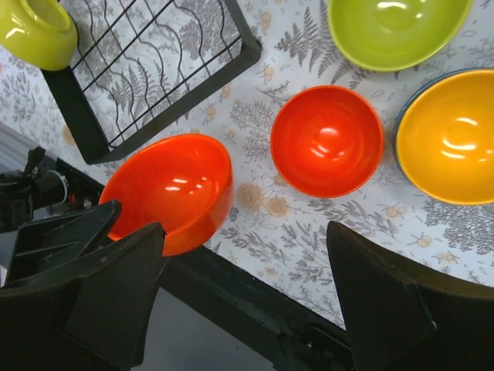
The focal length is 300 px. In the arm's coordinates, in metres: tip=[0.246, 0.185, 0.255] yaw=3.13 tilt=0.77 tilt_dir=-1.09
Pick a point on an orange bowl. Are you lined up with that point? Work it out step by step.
Orange bowl: pixel (175, 183)
Spot straight below the gripper: (325, 170)
Gap right in the picture ~ -0.114 m
Gap up in the picture ~ -0.004 m
Picture right, in the arm's axes = (cos(yaw), sin(yaw)) = (cos(3.13), sin(3.13)) = (-1.000, 0.012)
Picture up, in the arm's axes = (-sin(yaw), cos(yaw)) = (-0.012, -1.000)
Move = gap right * picture right + gap up * picture up = -0.114 * (-1.000, 0.012) + (-0.004) * (-0.012, -1.000) = (0.114, 0.003) m
Target = tip + move = (0.246, 0.185) + (0.114, 0.003) = (0.360, 0.188) m
Distance to move = sqrt(0.114**2 + 0.003**2) = 0.114 m
Lined up (within 0.02 m)? 0.114 >= 0.02, so no
